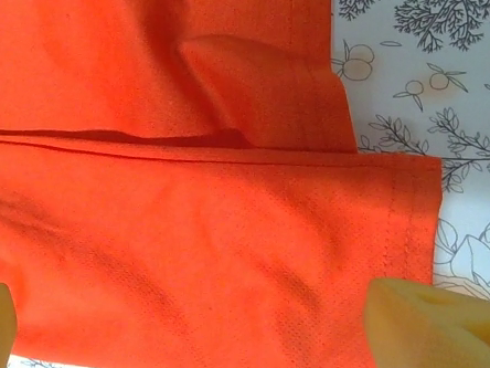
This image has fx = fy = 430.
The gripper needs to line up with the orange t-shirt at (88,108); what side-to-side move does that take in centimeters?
left by 4.5
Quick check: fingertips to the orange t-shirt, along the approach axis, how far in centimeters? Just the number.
12.0
